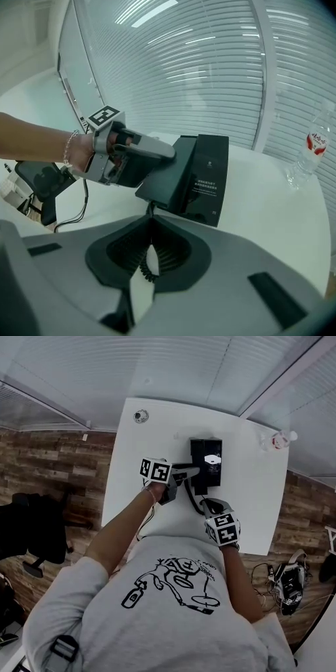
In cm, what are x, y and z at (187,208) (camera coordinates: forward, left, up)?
(17.1, -3.4, -6.9)

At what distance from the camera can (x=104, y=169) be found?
6.25 inches

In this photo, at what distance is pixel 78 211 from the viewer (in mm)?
215

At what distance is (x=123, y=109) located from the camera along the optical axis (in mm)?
633

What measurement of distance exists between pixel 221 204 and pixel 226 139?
134 millimetres

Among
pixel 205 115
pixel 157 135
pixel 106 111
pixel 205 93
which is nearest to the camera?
pixel 106 111

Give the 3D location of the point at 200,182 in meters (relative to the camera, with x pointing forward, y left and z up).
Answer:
(0.182, -0.058, -0.025)

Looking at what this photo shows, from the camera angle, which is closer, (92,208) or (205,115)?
(92,208)

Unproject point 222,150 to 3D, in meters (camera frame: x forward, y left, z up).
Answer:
(0.195, -0.110, 0.036)

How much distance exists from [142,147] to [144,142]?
0.011 metres

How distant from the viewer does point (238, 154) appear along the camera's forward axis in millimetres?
316

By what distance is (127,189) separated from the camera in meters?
0.270

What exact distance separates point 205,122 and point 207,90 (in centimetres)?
12.9

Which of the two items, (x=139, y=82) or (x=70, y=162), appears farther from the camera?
(x=139, y=82)

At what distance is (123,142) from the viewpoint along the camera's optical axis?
16.7 centimetres

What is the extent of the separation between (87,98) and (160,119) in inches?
40.79

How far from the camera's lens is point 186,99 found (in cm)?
38.4

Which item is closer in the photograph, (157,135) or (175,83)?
(175,83)

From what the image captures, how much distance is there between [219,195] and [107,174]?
0.640 feet

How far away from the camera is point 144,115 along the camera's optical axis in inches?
22.28

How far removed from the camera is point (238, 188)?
22.6 cm

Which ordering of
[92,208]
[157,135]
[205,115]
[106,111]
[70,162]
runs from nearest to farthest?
[70,162]
[106,111]
[92,208]
[205,115]
[157,135]

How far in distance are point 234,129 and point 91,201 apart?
0.553 metres
